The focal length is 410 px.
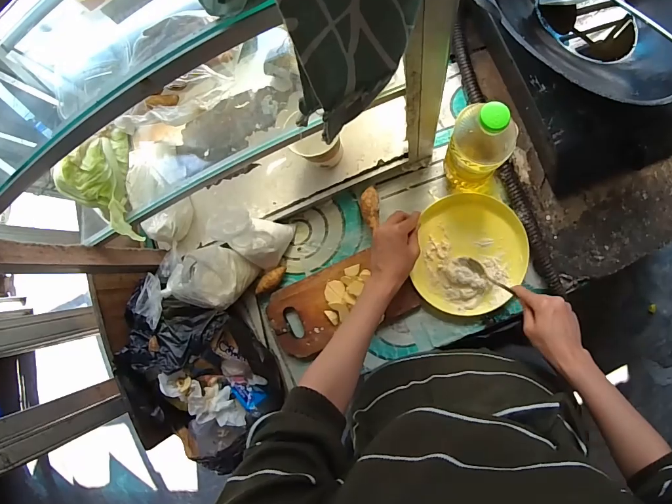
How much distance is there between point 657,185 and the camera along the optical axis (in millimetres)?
519

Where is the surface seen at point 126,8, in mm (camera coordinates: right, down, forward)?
(-285, -295, 396)

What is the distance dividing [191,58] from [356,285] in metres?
0.431

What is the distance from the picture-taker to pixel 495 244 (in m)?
0.570

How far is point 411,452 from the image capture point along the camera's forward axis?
0.924 feet

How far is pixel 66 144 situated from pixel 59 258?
0.212m

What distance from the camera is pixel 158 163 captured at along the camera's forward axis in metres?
0.623

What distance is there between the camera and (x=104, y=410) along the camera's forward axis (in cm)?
51.5

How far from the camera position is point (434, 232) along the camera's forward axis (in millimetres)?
593

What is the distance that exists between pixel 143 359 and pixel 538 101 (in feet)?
2.216

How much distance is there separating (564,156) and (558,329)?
24.9 cm

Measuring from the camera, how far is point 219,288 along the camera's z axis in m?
0.588

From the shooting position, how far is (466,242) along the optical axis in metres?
0.584

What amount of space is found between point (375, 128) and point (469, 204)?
18.2 centimetres

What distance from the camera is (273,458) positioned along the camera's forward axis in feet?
0.965

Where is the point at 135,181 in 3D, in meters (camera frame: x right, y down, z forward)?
(-0.335, -0.106, 0.599)

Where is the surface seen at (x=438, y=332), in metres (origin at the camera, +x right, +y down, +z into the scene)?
(0.154, 0.126, 0.599)
